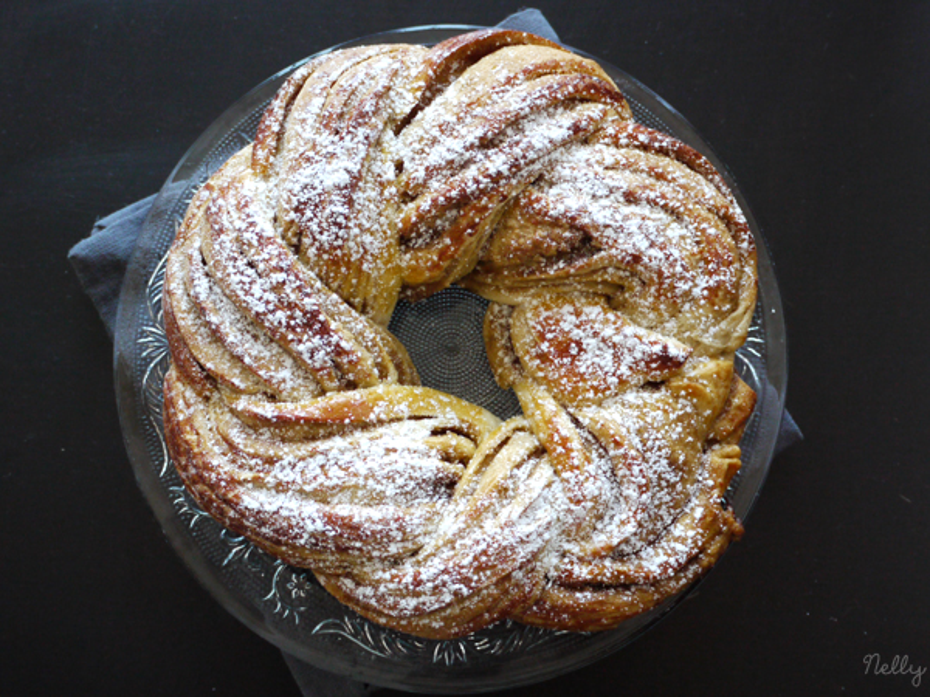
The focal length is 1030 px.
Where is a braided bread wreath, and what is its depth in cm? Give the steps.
Location: (555, 333)
Edges: (267, 110), (676, 589)
Apparent size = √((676 - 267)² + (589 - 110)²) = 630 px
Actual size ≈ 28.0 cm
Depth = focal length · actual size / apparent size = 1030 · 28.0 / 630 = 45.8 cm
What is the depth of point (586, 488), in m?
0.449
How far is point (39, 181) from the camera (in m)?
0.574
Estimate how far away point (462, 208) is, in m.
0.454
